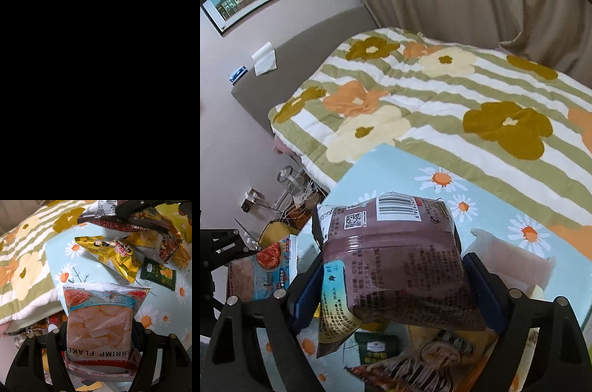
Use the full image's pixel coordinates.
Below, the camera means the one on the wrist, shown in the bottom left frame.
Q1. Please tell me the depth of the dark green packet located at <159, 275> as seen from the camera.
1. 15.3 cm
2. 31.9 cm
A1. 1

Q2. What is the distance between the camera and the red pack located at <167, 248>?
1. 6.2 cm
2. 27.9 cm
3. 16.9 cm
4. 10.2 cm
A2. 4

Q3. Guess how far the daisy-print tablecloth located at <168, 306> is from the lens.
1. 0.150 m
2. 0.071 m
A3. 1

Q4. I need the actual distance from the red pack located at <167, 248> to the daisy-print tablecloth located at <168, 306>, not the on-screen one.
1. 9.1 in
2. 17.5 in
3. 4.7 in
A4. 3

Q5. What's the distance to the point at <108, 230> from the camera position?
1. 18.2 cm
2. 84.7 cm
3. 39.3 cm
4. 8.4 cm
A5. 1

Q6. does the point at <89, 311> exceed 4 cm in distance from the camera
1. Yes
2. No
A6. 1

